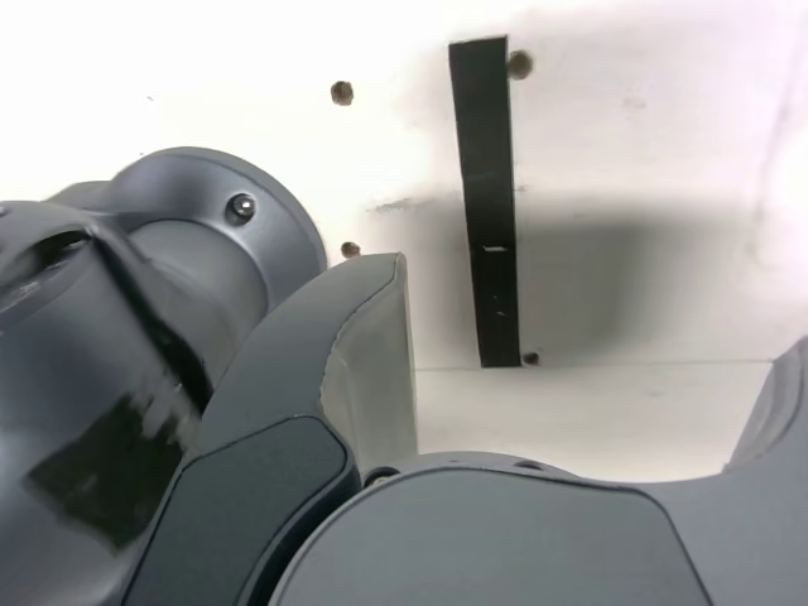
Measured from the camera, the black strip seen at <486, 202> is 8 inches away.
